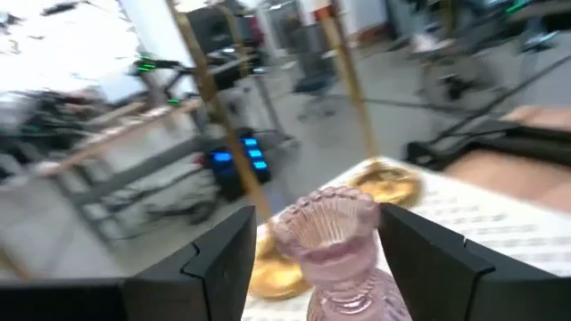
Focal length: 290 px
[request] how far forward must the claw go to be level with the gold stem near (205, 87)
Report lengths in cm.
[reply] About 6.7 centimeters, forward only.
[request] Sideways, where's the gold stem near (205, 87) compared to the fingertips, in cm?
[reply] Looks like 5.6 centimeters left.
